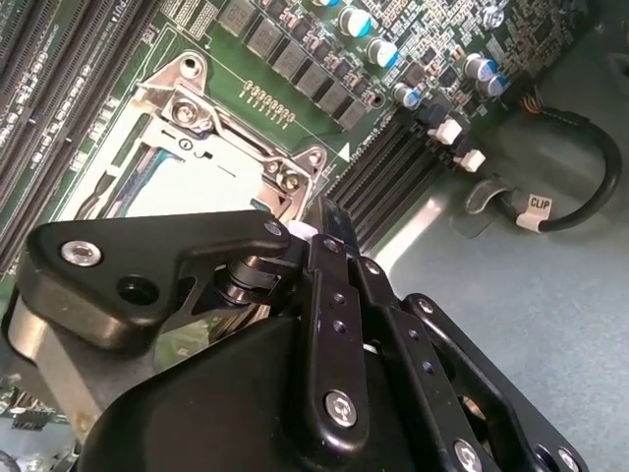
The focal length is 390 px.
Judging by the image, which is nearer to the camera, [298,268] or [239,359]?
[239,359]

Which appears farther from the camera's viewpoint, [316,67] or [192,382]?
[316,67]

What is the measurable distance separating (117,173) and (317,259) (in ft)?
0.257

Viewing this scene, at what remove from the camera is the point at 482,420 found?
91 millimetres

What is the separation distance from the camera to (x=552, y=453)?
0.080 meters

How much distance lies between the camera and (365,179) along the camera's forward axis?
0.169 meters

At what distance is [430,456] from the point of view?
0.065 metres

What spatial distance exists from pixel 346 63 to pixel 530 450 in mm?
124

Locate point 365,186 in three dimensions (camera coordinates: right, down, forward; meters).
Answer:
(0.022, -0.021, 0.171)

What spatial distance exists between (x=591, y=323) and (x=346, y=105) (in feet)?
0.359

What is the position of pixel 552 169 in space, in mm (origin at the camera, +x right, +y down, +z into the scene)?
(93, -26, 150)

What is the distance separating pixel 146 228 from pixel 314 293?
1.56 inches

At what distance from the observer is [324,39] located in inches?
5.12

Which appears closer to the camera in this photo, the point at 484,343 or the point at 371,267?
the point at 371,267

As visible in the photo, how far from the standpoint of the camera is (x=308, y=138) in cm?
15.0

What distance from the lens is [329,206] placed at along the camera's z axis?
0.487ft

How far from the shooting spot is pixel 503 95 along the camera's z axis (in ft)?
0.538

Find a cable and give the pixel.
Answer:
[599, 204]
